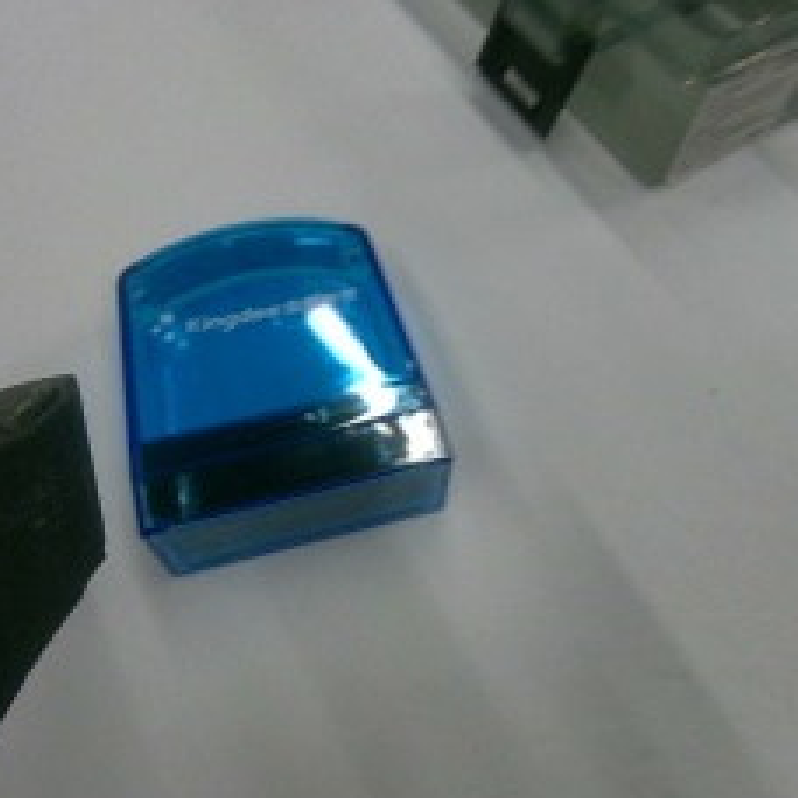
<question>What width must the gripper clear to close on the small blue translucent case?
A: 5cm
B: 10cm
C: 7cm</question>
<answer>A</answer>
